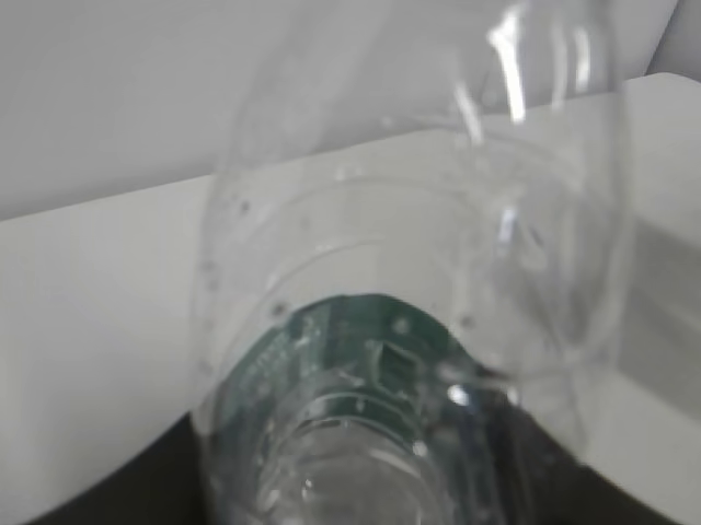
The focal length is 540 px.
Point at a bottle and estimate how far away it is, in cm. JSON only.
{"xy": [410, 289], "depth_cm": 25.2}
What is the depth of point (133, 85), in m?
0.264
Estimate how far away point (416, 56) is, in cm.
40.5
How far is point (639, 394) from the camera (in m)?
0.221
